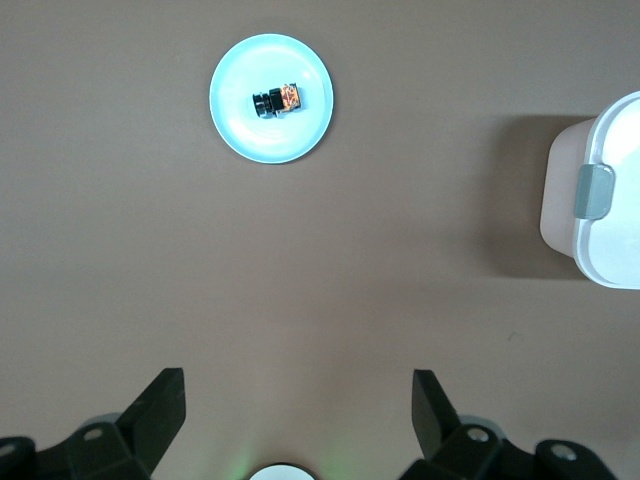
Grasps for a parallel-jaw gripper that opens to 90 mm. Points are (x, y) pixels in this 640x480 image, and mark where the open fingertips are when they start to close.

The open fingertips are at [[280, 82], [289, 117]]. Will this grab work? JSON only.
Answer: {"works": true}

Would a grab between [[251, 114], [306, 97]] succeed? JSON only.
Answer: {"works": true}

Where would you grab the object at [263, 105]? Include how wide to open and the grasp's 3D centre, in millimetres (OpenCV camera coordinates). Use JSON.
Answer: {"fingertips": [[272, 84], [284, 121]], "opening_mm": 57, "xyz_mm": [-68, -214, 586]}

